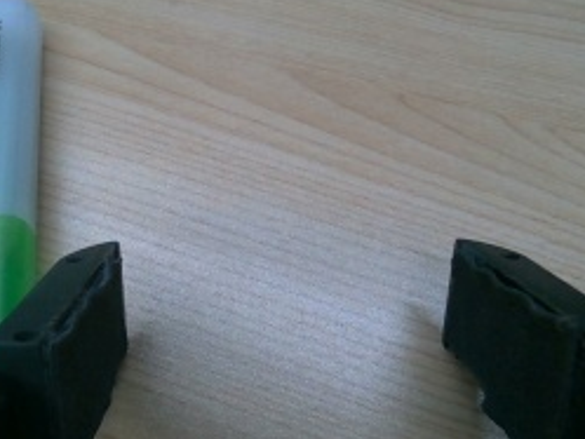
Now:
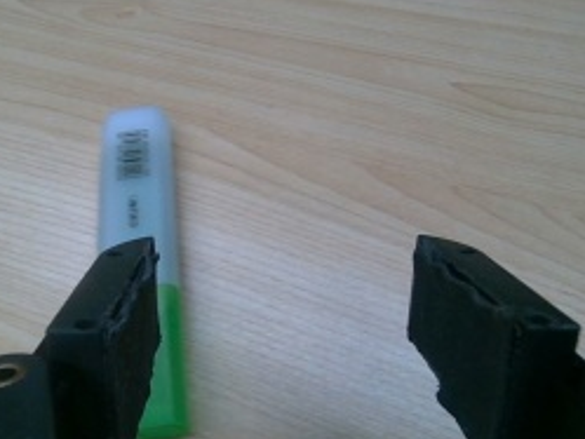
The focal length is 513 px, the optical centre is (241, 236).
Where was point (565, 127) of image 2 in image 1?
[531, 27]
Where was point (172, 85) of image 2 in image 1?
out of view
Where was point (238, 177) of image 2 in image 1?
[129, 86]
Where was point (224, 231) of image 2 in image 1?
[106, 152]
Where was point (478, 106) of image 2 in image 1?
[428, 3]
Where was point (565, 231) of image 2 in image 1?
[533, 145]
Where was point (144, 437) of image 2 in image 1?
out of view
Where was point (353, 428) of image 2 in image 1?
[264, 401]
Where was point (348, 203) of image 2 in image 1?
[268, 115]
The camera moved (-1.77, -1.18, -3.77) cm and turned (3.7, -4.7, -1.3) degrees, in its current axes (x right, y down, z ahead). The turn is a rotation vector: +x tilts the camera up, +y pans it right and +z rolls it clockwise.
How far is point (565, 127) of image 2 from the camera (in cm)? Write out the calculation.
Same point in image 1: (531, 27)
Lens distortion: small
Without the rotation = (531, 27) rotated by (-3.7, 4.7, 1.3) degrees = (586, 62)
Parallax in y = 62 - 127 = -65 px
Pixels from centre = 62 - 236 = -174 px
Depth = (focal length * move down - pixels from centre * move ahead) / parallax = (513 * (-1.18) - (-174) * (-3.77)) / (-65) = (-605.34 - 655.98) / (-65) = -1261.32 / (-65) = 19.4 cm
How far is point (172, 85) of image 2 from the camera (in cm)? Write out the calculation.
Same point in image 1: out of view, so can't triangulate
Estimated depth ≈ 21.7 cm
